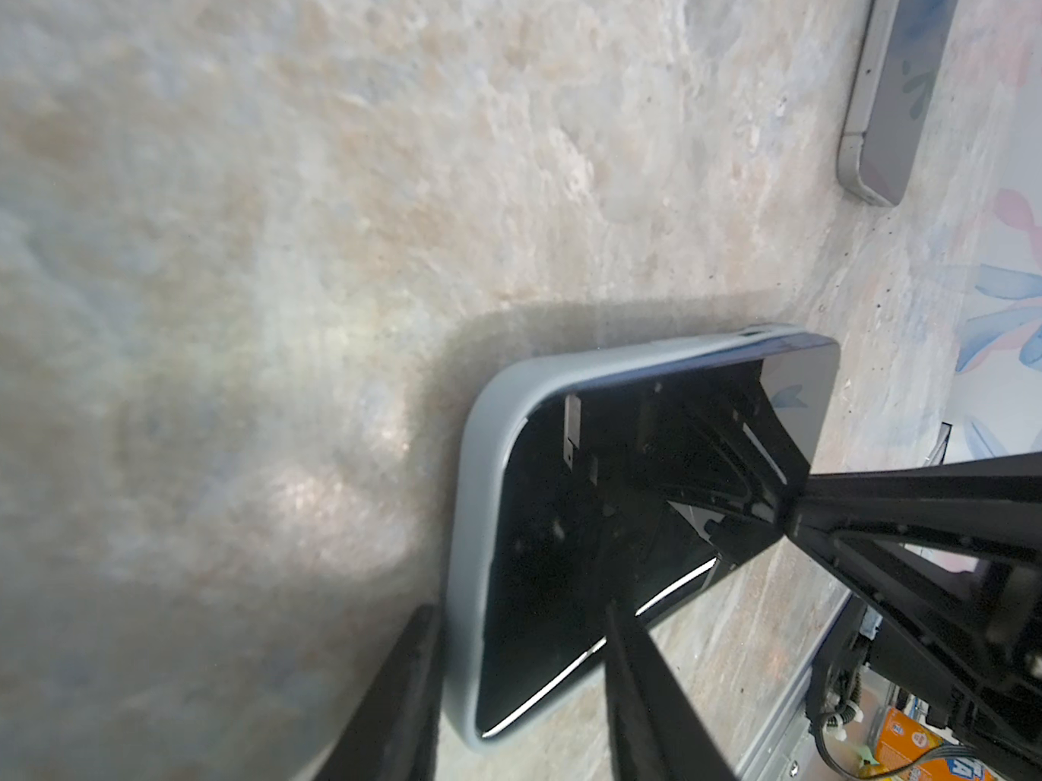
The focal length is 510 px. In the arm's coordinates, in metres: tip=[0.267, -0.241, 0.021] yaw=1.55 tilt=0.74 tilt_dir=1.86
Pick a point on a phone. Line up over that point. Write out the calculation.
Phone: pixel (909, 35)
Where the gripper would land: (517, 630)
Error right in the image ≈ 0.193 m
Error up in the image ≈ 0.126 m
Image right, in the arm's axes = (cos(yaw), sin(yaw)) = (cos(1.55), sin(1.55)) = (0.021, 1.000)
Image up, in the arm's axes = (-sin(yaw), cos(yaw)) = (-1.000, 0.021)
Move = error right × image right + error up × image up = 0.193 × (0.021, 1.000) + 0.126 × (-1.000, 0.021) = (-0.122, 0.196) m
New position = tip + move = (0.267, -0.241) + (-0.122, 0.196) = (0.145, -0.045) m
Length of the move = √((-0.122)² + 0.196²) = 0.231 m
Already lined up (within 0.02 m)? 0.231 ≥ 0.02, so no
